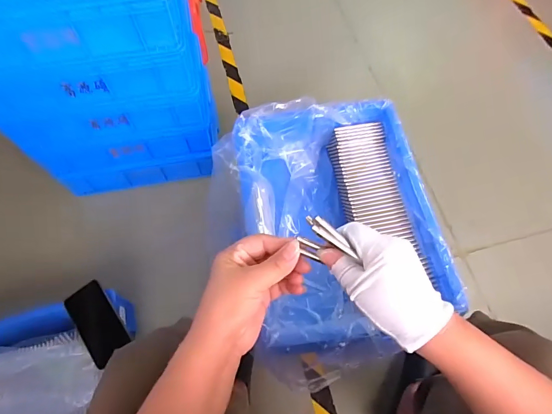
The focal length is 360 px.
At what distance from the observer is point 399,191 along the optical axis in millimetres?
645

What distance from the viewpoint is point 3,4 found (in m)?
0.519

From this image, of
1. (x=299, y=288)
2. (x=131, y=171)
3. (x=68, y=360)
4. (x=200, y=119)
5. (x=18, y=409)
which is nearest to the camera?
(x=299, y=288)

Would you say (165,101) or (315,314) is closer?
(315,314)

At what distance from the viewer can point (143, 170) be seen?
90.1 cm

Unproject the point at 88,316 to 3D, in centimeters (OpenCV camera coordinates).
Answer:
(-35.7, 20.7, 68.8)

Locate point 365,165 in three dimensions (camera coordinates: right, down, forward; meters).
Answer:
(0.171, -0.079, 0.686)

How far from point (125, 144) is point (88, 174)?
0.437ft

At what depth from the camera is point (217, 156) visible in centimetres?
65.5

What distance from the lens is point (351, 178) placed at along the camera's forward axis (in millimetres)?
680

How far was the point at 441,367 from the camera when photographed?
28.9cm

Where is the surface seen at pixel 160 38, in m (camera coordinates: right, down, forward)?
(-0.191, -0.277, 0.595)

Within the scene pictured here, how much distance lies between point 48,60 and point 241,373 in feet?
2.249

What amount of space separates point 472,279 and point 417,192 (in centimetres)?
38.2

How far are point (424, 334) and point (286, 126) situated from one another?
47.5cm

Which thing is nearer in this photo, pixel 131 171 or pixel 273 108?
pixel 273 108

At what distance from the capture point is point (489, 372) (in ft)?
0.942

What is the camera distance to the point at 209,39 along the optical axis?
1.182m

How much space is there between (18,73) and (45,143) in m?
0.168

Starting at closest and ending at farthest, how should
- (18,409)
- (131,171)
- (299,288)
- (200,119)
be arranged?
(299,288)
(18,409)
(200,119)
(131,171)

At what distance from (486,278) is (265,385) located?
0.555m

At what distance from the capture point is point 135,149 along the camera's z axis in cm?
83.2

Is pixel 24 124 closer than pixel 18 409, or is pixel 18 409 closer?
pixel 18 409
